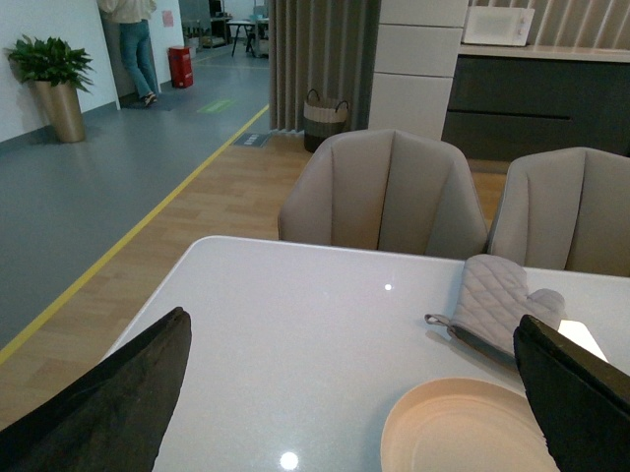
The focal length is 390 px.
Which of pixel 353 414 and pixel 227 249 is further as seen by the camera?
pixel 227 249

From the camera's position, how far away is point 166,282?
680mm

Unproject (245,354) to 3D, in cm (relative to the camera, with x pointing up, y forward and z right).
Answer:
(-15.7, 54.6, -9.6)

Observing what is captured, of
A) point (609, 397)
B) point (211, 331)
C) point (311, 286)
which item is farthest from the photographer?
point (311, 286)

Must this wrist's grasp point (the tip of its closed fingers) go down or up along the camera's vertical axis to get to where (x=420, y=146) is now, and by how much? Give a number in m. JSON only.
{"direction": "up", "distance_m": 0.228}

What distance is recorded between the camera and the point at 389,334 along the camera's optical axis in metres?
0.587

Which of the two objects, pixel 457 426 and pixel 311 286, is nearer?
pixel 457 426

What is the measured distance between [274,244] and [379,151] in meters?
0.312

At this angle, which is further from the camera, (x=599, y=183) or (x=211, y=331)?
(x=599, y=183)

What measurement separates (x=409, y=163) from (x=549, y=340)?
31.94 inches

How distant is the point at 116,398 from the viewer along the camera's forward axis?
0.069 meters

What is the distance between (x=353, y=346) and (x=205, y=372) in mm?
208

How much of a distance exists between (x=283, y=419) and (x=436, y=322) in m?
0.269

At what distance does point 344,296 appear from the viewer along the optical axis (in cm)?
66.4

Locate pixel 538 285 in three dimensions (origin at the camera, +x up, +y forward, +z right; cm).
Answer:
(-8.0, 70.5, 40.5)

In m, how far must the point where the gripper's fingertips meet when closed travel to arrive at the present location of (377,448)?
0.394

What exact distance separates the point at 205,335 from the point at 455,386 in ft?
1.142

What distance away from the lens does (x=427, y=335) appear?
23.09 inches

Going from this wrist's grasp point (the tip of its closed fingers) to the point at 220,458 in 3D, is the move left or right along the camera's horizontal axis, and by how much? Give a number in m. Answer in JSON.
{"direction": "left", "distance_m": 0.109}

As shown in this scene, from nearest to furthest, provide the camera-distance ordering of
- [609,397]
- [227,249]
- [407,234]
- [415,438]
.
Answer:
[609,397] < [415,438] < [227,249] < [407,234]

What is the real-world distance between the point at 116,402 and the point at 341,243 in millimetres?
909

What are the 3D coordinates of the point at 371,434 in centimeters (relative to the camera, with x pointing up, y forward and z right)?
(-22.0, 44.5, 6.5)

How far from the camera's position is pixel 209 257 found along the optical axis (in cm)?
75.4

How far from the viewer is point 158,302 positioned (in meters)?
0.636

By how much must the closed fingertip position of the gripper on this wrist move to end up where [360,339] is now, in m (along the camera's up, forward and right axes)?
(-0.123, 0.476, 0.059)

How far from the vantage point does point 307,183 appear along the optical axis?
89.0 cm

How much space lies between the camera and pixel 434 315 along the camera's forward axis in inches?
23.23
